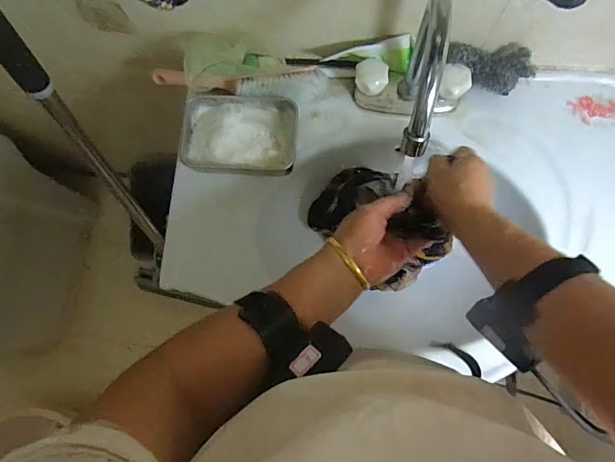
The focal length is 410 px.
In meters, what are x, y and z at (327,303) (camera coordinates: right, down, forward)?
(0.017, 0.061, 0.346)

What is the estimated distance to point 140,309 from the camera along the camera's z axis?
4.305 feet

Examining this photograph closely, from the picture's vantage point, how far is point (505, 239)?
346mm

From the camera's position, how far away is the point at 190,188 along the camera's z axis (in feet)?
1.775

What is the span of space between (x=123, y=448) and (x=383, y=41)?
485 millimetres

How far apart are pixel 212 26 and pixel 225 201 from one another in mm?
213

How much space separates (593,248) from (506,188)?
0.396 feet

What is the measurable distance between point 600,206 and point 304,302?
1.355ft

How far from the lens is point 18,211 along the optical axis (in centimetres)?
99.3

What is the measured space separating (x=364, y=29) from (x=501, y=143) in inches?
9.06

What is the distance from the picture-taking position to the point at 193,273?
53.5cm

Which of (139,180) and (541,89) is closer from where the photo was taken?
(541,89)

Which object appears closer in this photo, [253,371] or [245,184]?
[253,371]

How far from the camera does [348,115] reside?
573 millimetres

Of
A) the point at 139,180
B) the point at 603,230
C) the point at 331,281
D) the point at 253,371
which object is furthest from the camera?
the point at 139,180

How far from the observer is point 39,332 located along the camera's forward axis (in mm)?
1064

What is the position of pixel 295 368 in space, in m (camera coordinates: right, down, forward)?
(-0.009, 0.103, 0.306)

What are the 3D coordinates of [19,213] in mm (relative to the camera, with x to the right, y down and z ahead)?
(-697, -41, 994)

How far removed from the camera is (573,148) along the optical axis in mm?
529

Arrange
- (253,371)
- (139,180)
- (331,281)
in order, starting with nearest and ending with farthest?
1. (253,371)
2. (331,281)
3. (139,180)

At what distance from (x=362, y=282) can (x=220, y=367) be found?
15.2cm

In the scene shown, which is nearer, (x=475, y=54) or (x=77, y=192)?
(x=475, y=54)

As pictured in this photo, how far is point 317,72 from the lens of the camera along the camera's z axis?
1.780ft
